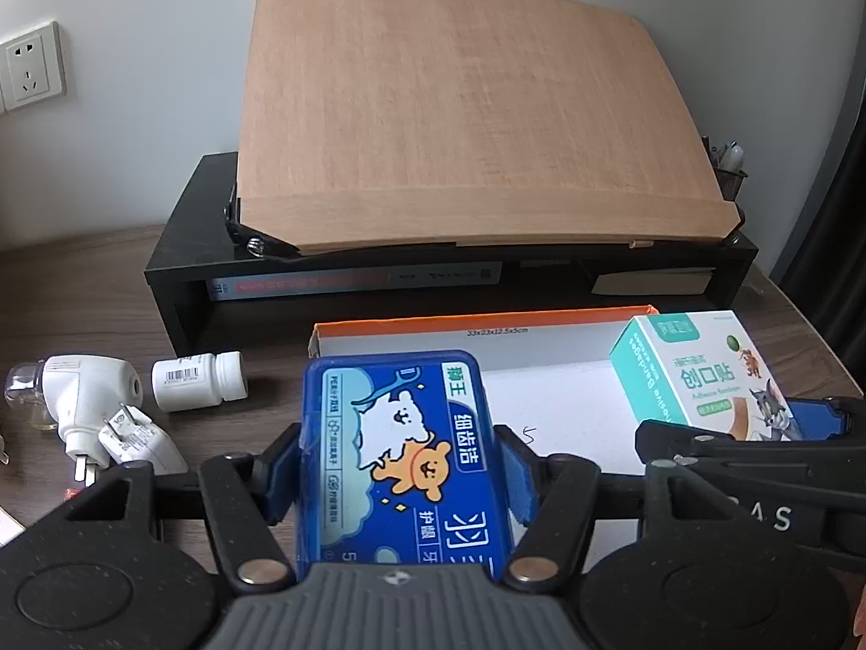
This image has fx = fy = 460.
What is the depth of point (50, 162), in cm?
36.2
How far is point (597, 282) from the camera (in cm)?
34.1
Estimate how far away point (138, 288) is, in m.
0.347
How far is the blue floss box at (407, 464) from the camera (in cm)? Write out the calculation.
Real size ≈ 5.5 cm
Opposite edges: (301, 464), (501, 464)
Size in the image = 501 − 301 = 200 px
Depth = focal length × real size ÷ size in the image = 460 × 5.5 ÷ 200 = 12.7 cm
